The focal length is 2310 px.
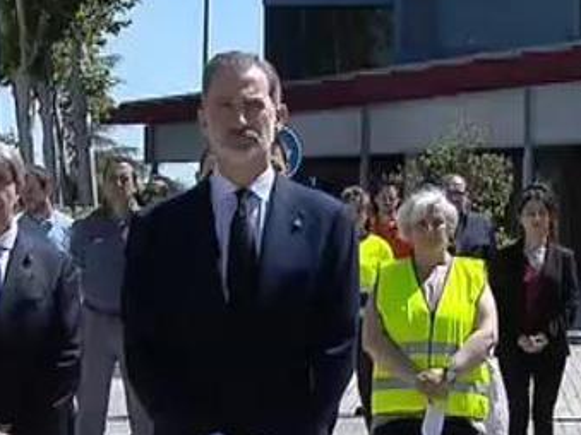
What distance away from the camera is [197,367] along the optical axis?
6.37 meters

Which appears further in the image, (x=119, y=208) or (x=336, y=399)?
(x=119, y=208)

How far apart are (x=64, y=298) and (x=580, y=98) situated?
1286 inches

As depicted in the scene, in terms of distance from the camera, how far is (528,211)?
1402 cm

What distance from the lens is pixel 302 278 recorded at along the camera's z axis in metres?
6.37

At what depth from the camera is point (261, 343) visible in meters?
6.32

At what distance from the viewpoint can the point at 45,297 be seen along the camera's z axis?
8.20m

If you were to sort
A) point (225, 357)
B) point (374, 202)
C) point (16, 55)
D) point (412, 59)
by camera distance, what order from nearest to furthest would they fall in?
point (225, 357) → point (374, 202) → point (16, 55) → point (412, 59)

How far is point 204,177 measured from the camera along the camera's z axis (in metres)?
6.94

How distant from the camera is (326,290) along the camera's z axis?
21.0 feet

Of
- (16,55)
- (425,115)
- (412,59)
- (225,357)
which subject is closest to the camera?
(225,357)

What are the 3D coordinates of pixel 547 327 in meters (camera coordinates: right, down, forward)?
(1.54, 0.66, 13.84)

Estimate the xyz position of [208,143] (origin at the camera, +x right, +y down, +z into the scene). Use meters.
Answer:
(-0.24, -0.21, 6.63)

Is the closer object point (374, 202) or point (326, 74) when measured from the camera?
point (374, 202)

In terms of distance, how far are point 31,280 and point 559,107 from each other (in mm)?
33598

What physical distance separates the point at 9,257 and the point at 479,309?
122 inches

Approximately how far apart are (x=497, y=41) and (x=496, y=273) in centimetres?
4026

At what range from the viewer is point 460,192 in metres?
18.3

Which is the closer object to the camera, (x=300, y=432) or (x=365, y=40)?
(x=300, y=432)

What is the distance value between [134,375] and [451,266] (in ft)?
14.3

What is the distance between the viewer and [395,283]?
10.6 meters

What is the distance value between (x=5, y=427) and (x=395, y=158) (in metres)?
41.3

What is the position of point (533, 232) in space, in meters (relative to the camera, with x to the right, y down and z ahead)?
(1.47, 0.09, 13.98)
